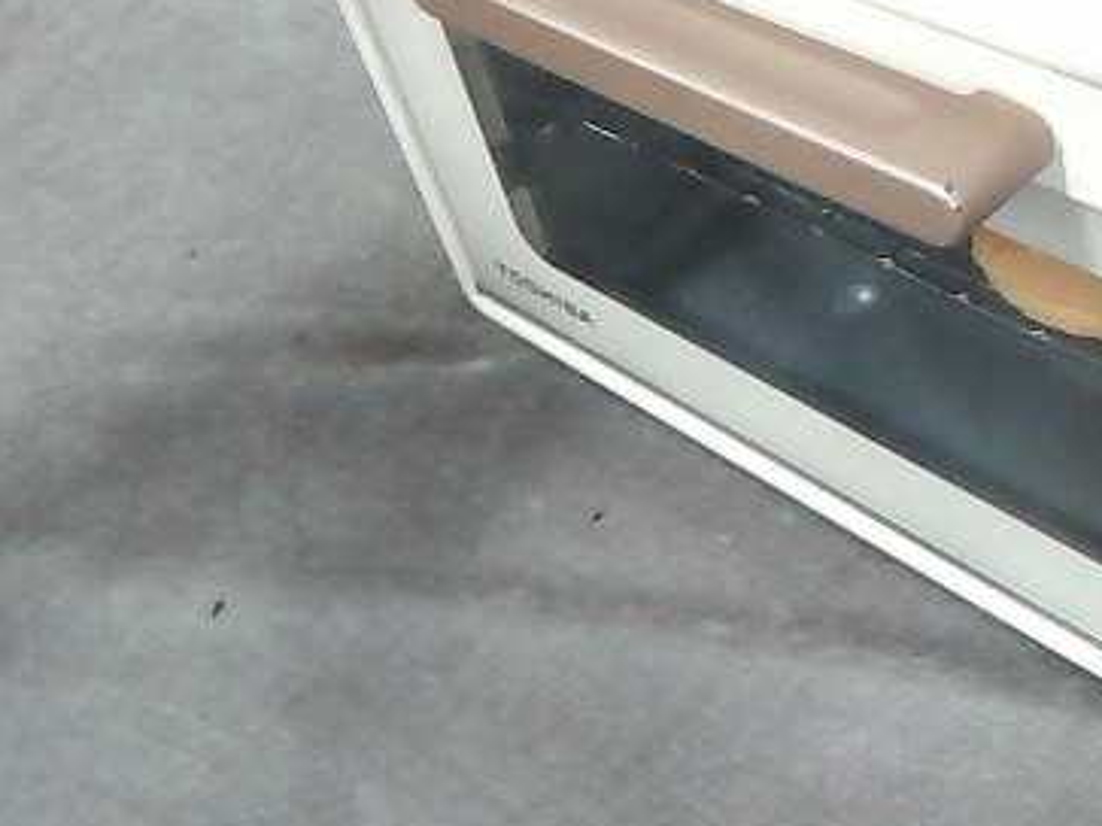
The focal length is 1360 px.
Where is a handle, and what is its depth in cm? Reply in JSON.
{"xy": [924, 156], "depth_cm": 21.8}
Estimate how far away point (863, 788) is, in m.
0.372
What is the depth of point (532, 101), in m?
0.390
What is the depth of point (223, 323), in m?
0.515
